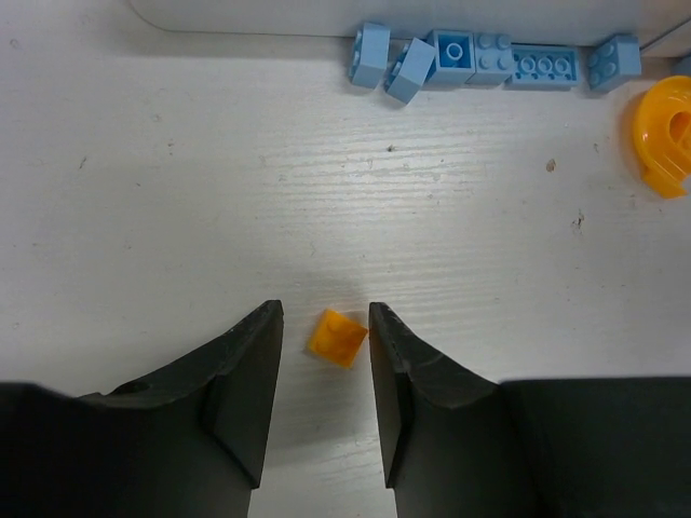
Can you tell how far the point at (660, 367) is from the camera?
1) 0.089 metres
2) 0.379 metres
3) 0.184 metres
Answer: 3)
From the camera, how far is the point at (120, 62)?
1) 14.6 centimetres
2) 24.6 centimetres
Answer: 1)
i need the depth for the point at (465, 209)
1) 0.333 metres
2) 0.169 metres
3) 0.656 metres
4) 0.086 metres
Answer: 2)
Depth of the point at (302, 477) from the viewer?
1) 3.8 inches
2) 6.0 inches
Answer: 2)
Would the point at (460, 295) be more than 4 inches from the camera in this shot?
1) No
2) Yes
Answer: 2)
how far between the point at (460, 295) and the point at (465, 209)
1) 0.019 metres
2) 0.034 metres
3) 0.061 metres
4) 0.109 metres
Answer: 2)
